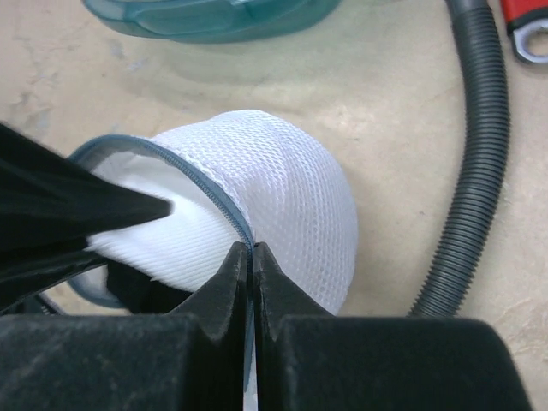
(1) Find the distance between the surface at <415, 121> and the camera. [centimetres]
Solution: 27.1 cm
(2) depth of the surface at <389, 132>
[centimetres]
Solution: 27.6 cm
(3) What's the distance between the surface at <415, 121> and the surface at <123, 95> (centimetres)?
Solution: 27.9 cm
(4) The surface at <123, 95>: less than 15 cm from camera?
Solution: no
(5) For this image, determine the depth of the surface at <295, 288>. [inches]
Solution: 3.8 in
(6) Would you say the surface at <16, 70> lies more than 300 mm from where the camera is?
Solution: yes
